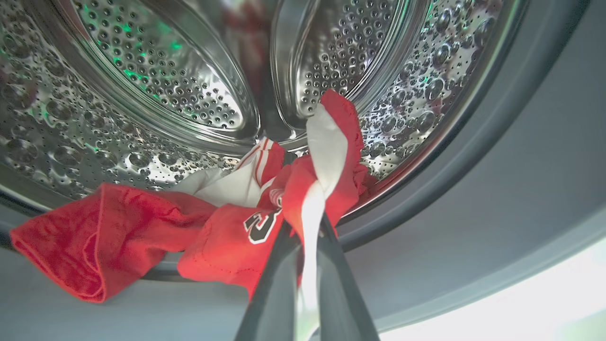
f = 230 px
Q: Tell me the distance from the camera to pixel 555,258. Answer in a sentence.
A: As far as I can tell, pixel 555,258 is 0.109 m from the camera.
